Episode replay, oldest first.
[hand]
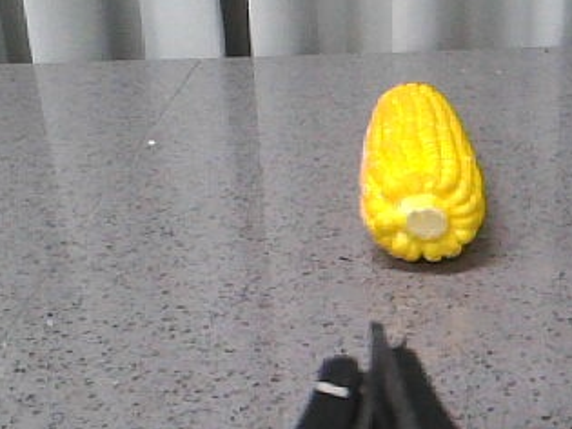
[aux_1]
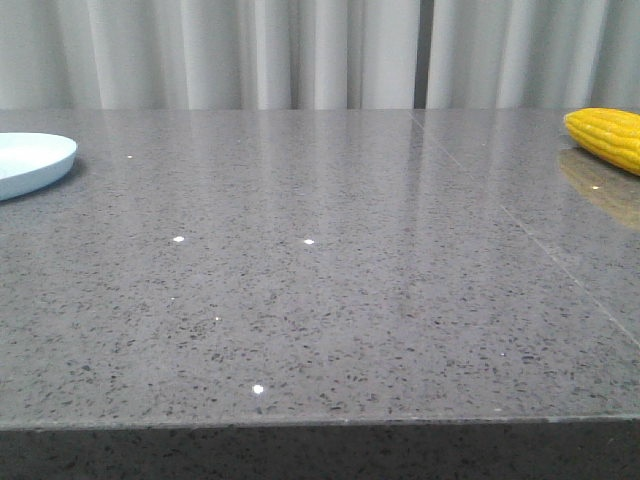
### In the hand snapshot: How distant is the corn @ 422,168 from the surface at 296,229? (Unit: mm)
Roughly 79 millimeters in a straight line.

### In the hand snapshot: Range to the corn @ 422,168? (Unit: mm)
350 millimeters.

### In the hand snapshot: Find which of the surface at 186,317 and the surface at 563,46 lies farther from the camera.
The surface at 563,46 lies farther out.

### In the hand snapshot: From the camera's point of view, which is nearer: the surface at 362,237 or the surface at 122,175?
The surface at 362,237 is nearer.

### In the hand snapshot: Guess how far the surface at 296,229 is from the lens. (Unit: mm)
Roughly 406 millimeters.

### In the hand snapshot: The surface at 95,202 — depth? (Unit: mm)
451 millimeters, roughly.

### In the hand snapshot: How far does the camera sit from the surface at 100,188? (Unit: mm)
It's about 469 millimeters away.

